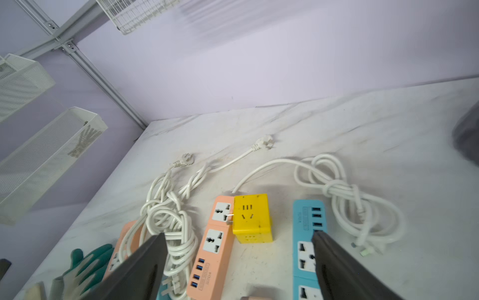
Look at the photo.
You point straight at the peach plastic power strip at x=210, y=267 after moving five centimetres to the left and twenty-one centimetres down.
Measured at the fingertips, my distance to the yellow cube plug is nineteen centimetres.
The forward distance from the fingertips along the approach axis to the peach plastic power strip at x=210, y=267 is eleven centimetres.
The axial distance from the jaws to the light-blue power strip at x=308, y=209 is fourteen centimetres.
